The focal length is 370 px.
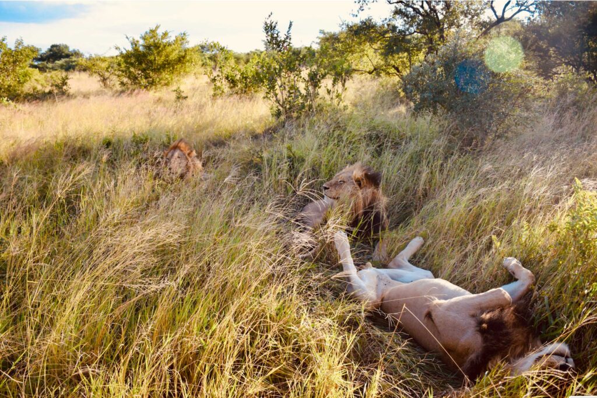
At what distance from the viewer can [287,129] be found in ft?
20.7

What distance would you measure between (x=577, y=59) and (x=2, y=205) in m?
13.1

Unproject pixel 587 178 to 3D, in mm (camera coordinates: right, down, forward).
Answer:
(3531, -257, 4531)

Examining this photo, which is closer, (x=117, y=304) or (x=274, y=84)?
(x=117, y=304)

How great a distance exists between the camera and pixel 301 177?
477 centimetres

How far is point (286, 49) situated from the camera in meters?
7.14

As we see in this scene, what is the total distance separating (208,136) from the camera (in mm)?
6602

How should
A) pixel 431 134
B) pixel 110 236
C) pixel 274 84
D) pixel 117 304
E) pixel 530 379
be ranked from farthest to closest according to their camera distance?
pixel 274 84 → pixel 431 134 → pixel 110 236 → pixel 117 304 → pixel 530 379

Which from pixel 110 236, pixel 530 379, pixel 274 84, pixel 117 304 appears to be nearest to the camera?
pixel 530 379

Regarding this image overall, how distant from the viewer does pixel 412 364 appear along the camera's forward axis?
234 cm

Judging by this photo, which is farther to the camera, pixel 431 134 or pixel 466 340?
pixel 431 134

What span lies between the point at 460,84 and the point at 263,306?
537 centimetres

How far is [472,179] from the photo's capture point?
171 inches

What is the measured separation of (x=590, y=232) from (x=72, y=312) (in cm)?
355

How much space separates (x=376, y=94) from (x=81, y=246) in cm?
844

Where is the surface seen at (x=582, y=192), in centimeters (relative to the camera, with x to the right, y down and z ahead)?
(224, -6, 293)

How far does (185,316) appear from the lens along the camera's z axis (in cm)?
219

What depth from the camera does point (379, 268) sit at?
345cm

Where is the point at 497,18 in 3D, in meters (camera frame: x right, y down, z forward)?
(5.53, -5.01, 10.30)

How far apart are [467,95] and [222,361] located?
225 inches

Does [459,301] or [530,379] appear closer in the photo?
[530,379]

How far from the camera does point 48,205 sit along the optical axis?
369 centimetres

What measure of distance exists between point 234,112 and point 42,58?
116 ft
